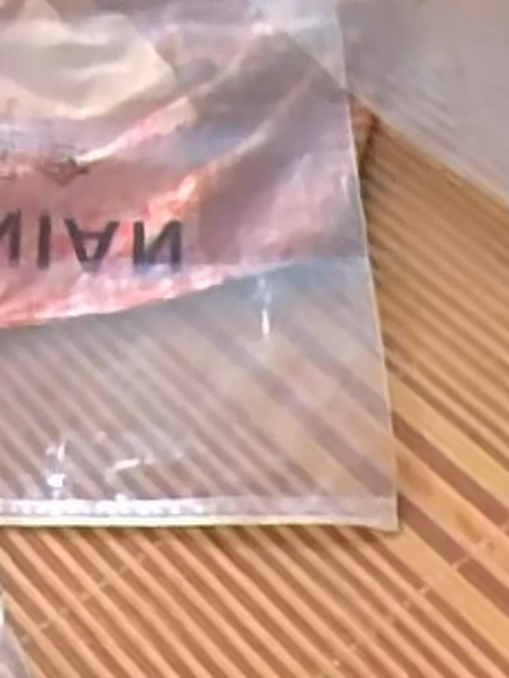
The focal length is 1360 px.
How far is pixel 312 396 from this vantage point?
56.6 centimetres

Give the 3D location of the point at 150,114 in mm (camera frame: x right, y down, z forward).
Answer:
(-50, -106, 645)

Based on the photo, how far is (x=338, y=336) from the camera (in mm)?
590

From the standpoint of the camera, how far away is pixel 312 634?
49.0 centimetres

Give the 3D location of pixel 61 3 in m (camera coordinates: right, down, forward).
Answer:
(-0.097, -0.168, 0.679)

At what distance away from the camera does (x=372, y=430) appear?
1.834 feet

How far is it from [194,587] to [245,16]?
12.06 inches

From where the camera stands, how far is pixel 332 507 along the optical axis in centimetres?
52.9

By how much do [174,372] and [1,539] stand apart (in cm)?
10.4

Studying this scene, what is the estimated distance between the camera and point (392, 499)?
0.537 metres

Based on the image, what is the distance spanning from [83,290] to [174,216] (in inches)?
2.46

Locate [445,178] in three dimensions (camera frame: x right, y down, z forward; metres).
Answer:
(0.089, -0.075, 0.649)

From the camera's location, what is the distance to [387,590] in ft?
1.670

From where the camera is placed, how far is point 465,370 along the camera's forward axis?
0.587 m

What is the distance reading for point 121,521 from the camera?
20.26 inches
